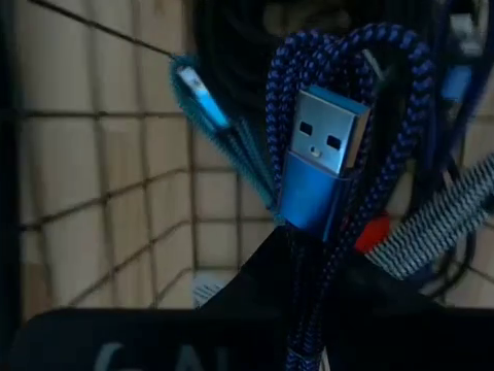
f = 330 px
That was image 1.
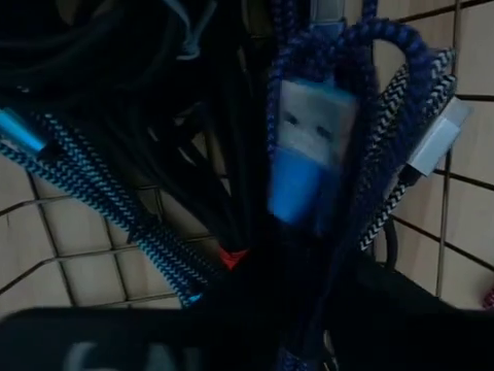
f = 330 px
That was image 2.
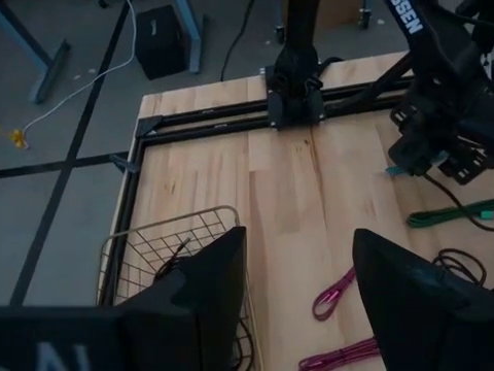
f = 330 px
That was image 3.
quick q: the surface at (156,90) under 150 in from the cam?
Yes
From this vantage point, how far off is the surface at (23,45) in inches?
About 104.0 in
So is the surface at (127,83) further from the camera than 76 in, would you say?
Yes
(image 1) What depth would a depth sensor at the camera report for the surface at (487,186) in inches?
About 4.9 in
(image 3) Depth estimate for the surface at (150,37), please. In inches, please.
About 93.6 in
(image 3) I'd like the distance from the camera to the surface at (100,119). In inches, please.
About 92.8 in
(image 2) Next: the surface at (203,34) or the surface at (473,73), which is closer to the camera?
The surface at (203,34)
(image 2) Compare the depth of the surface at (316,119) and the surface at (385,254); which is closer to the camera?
The surface at (316,119)
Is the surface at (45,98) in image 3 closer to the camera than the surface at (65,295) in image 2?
No
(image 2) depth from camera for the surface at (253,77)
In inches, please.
About 4.4 in
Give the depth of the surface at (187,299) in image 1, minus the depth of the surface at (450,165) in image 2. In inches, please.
1.6 in
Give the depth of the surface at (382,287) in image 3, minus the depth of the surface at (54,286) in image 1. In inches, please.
-4.4 in
